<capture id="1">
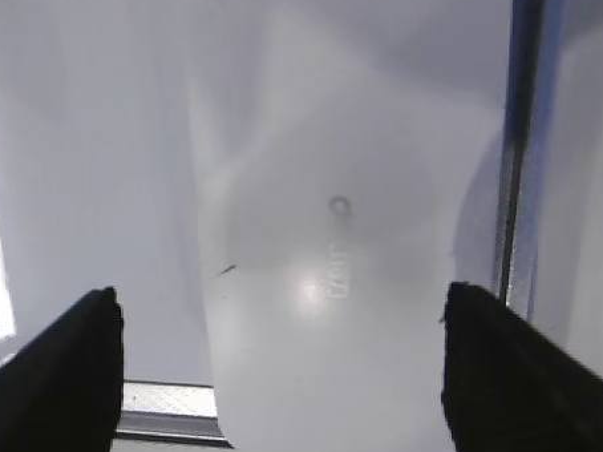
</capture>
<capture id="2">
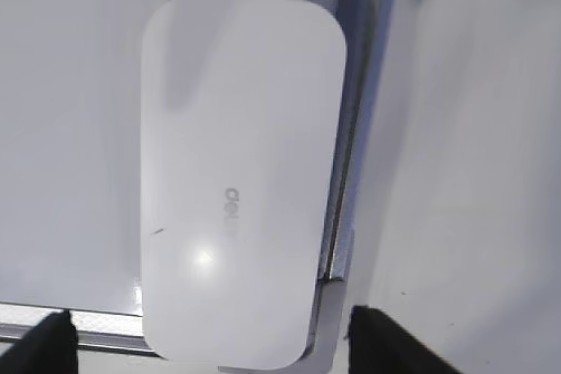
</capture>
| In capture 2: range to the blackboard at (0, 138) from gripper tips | 141 mm |
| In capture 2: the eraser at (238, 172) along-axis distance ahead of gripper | 72 mm |
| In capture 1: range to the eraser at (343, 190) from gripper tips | 32 mm |
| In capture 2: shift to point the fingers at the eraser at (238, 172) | 11 mm right; 16 mm up |
